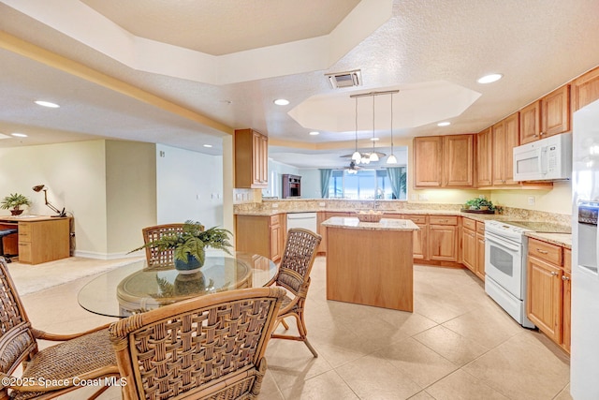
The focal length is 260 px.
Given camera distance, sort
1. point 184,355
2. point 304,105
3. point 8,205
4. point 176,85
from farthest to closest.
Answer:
1. point 8,205
2. point 304,105
3. point 176,85
4. point 184,355

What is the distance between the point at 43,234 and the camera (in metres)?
4.69

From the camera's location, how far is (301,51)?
84.1 inches

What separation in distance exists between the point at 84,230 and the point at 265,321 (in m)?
5.74

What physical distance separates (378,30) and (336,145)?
3754mm

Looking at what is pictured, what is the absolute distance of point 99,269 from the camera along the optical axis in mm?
4316

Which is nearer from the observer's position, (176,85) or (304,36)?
(304,36)

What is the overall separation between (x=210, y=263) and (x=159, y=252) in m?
0.54

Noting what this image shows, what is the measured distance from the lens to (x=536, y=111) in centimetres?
275

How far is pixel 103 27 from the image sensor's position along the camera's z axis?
1.84 m

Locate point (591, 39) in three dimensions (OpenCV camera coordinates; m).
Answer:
(1.90, -1.04, 1.69)

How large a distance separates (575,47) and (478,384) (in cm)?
236

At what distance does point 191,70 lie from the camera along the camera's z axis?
2.29 metres

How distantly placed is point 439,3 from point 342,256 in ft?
7.65

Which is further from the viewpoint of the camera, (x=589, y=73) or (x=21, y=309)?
(x=589, y=73)

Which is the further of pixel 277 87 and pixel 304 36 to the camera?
pixel 277 87

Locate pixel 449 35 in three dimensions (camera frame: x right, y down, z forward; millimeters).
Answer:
(957, -1050, 1659)

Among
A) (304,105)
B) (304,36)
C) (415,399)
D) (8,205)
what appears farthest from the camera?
(8,205)

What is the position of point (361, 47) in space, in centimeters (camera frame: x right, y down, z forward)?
(42, -103, 176)

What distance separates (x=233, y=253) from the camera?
8.36 ft

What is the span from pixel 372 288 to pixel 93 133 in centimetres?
488

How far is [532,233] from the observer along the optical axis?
231 cm

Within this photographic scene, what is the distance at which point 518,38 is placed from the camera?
1691 millimetres
